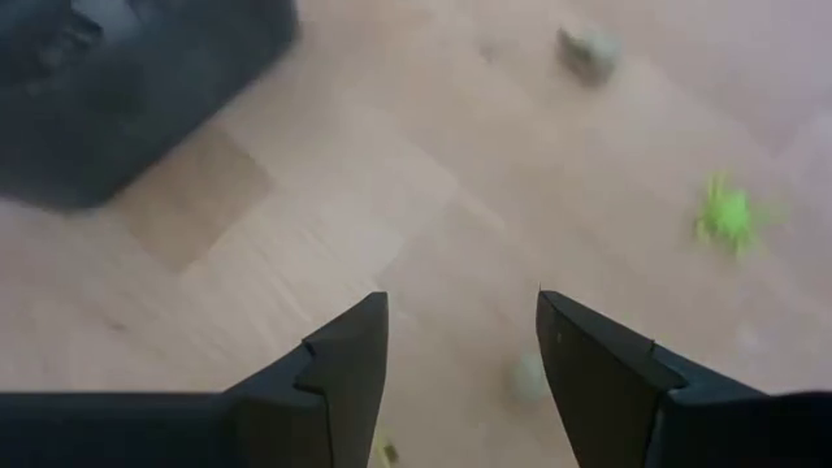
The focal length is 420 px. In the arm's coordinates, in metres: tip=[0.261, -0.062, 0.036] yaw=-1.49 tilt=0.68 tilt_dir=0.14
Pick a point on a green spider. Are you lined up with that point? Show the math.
Green spider: pixel (729, 221)
Spot straight below the gripper: (454, 324)
Gap right in the image ≈ 0.106 m
Gap up in the image ≈ 0.039 m
Image right, in the arm's axes = (cos(yaw), sin(yaw)) = (cos(-1.49), sin(-1.49)) = (0.081, -0.997)
Image up, in the arm's axes = (-sin(yaw), cos(yaw)) = (0.997, 0.081)
Move = gap right × image right + gap up × image up = 0.106 × (0.081, -0.997) + 0.039 × (0.997, 0.081) = (0.047, -0.103) m
Goal = tip + move = (0.261, -0.062) + (0.047, -0.103) = (0.308, -0.165) m
Distance to move = √(0.047² + (-0.103)²) = 0.113 m
Lined up (within 0.02 m)? 0.113 ≥ 0.02, so no
